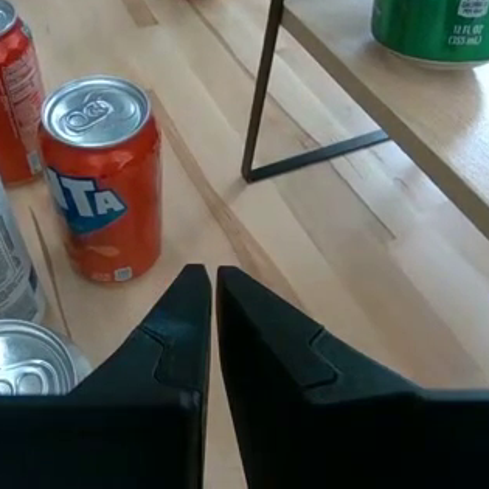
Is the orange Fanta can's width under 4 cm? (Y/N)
N.

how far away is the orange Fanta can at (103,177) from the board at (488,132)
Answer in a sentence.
My estimate is 17.2 cm.

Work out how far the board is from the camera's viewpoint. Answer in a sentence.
It's roughly 21.2 cm from the lens.

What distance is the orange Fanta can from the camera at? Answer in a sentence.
It's 24.7 cm away.

